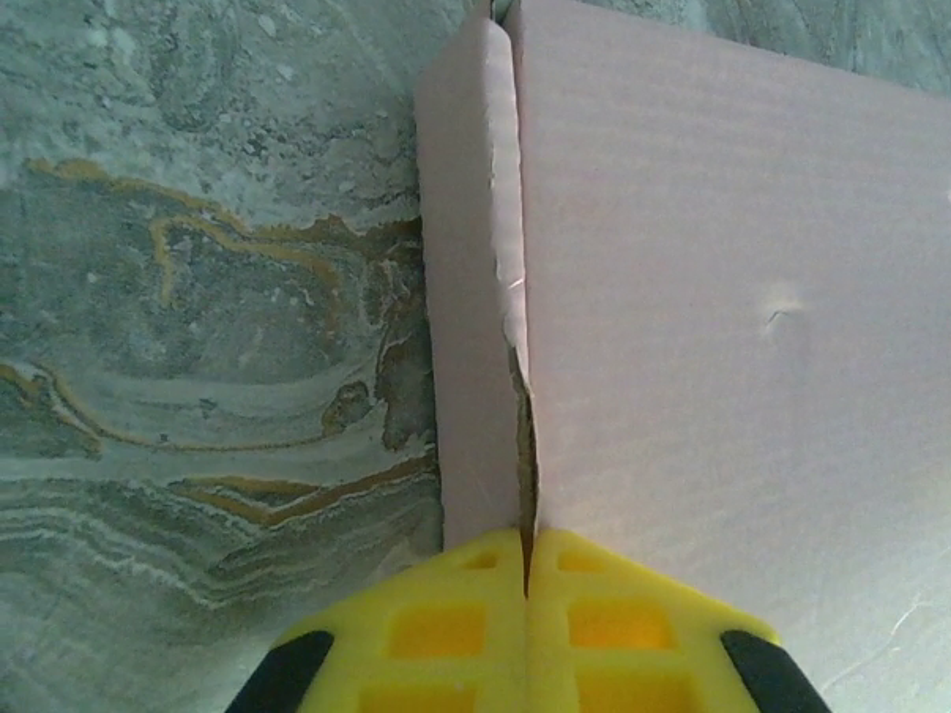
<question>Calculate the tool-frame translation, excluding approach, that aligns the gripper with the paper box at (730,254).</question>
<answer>38 mm to the right, 36 mm up.</answer>
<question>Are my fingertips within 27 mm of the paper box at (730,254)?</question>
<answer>No.</answer>
